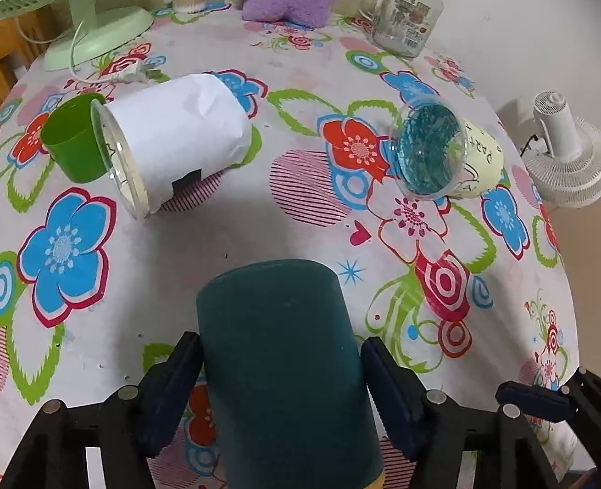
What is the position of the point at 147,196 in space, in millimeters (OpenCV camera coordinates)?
(-69, -23, 114)

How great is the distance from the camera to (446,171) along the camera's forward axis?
165mm

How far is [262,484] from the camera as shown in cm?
6.7

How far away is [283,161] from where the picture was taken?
0.614 feet

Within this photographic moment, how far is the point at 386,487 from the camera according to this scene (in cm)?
11.4

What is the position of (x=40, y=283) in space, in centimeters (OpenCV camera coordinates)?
(-16.2, 2.1, 11.9)

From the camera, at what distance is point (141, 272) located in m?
0.139

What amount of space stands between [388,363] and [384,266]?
0.086 metres

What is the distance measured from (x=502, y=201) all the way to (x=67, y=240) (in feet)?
1.209

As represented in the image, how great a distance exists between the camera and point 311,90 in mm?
230

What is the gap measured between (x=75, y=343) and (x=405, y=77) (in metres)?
0.403

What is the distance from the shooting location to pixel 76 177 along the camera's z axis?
0.147m

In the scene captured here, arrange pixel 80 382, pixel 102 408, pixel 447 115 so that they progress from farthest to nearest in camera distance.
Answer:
pixel 447 115
pixel 80 382
pixel 102 408

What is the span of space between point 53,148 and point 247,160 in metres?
0.131

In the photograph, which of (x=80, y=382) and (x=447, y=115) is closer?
(x=80, y=382)

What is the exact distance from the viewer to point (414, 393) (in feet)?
0.247

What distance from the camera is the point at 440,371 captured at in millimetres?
149

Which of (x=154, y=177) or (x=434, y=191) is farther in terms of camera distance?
(x=434, y=191)

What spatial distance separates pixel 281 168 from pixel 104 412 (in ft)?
0.552

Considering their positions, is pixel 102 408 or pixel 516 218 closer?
pixel 102 408

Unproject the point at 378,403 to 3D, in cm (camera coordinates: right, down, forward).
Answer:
(2.9, 5.6, 8.7)

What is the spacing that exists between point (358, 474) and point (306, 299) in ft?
0.218

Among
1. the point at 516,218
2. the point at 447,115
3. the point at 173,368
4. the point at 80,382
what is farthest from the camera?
the point at 516,218
